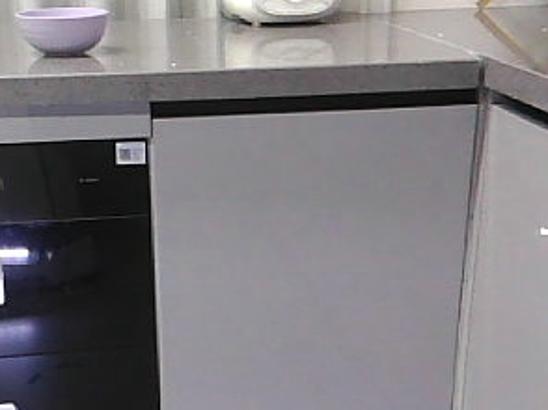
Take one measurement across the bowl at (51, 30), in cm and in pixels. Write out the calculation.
Real size: about 11.4 cm
Opposite edges: (21, 30), (103, 30)
Size in the image = 103 - 21 = 82 px
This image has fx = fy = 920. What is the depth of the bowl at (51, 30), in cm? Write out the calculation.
Distance = focal length * real size / size in the image = 920 * 11.4 / 82 = 127.9 cm
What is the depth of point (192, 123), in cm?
124.6
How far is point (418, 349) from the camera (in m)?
1.433
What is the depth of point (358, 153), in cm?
129.3
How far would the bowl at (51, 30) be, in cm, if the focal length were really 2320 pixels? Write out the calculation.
Distance = focal length * real size / size in the image = 2320 * 11.4 / 82 = 322.5 cm
